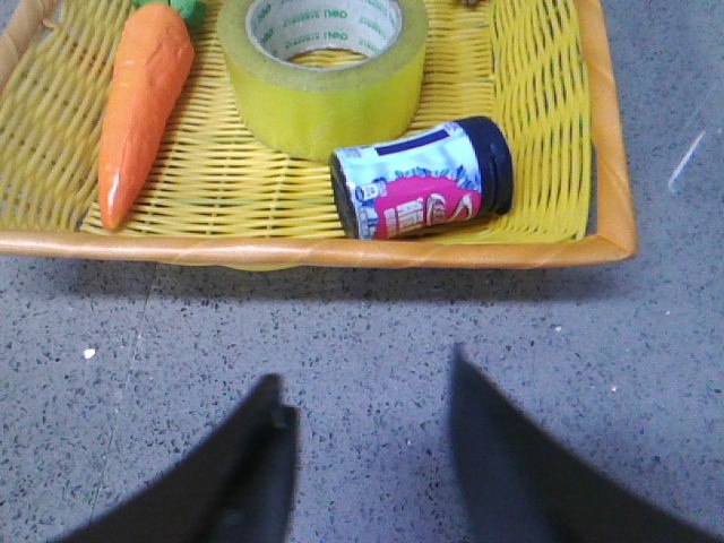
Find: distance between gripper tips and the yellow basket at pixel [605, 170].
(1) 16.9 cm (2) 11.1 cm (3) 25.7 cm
(1)
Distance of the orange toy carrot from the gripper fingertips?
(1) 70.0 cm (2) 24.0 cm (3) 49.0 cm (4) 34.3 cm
(2)
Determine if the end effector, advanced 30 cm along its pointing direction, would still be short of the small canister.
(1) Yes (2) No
(2)
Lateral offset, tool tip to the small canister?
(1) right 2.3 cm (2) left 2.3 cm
(1)
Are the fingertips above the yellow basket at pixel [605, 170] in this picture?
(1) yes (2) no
(2)
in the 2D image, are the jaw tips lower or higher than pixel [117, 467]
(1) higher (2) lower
(1)
